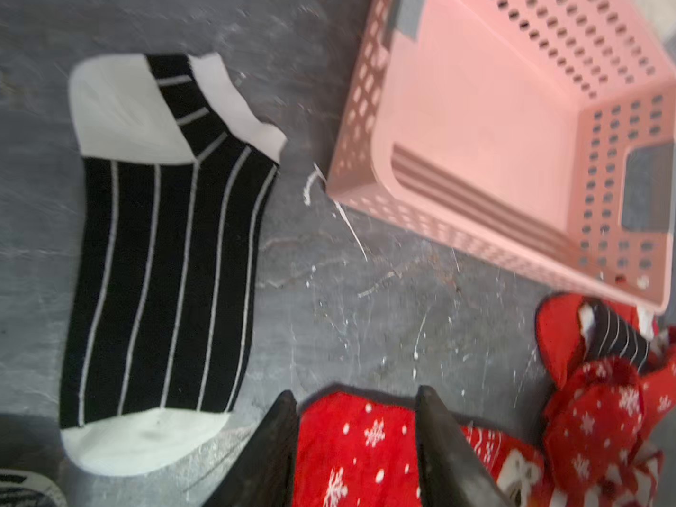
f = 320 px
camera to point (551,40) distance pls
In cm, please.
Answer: 26.2 cm.
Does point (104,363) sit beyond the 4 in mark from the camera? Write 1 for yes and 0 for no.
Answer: 1
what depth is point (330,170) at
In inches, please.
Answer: 7.9 in.
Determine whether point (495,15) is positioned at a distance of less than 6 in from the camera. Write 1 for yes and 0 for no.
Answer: 0
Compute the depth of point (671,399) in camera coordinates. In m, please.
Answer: 0.399 m.
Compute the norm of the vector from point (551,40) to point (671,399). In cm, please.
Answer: 45.0 cm.
